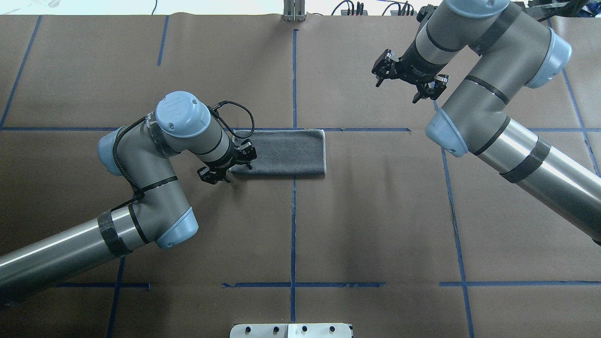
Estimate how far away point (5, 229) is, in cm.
79.1
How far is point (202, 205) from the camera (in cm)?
82.2
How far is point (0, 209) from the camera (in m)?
0.809
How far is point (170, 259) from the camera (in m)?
0.770
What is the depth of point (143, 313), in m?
0.731
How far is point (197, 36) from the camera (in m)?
1.012
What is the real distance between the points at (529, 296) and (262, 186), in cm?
67.7
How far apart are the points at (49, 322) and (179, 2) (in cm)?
105.9
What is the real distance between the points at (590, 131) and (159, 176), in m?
1.094
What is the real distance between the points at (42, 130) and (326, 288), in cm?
86.1
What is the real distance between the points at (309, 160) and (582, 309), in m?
0.712
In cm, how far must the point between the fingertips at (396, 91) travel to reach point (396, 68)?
8.9
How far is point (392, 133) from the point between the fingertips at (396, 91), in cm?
16.7
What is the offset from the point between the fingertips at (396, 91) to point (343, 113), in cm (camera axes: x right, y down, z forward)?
-10.0, 2.5, 16.1
